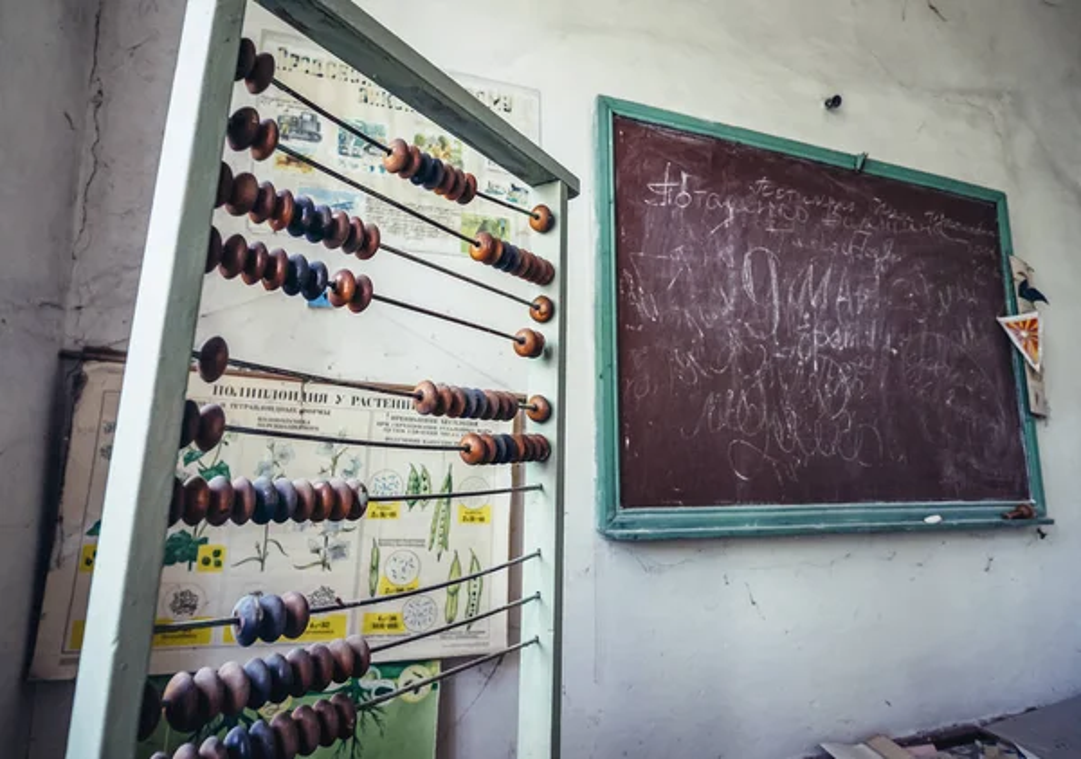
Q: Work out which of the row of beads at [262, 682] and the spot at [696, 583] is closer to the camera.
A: The row of beads at [262, 682]
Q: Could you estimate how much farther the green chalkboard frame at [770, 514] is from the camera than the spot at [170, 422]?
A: 1.01 m
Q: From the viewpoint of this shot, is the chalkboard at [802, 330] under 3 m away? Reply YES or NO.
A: YES
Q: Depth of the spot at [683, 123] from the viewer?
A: 1.80 m
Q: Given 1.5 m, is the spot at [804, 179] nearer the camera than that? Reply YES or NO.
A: NO
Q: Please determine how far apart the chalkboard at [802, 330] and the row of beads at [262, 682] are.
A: 1.60 m
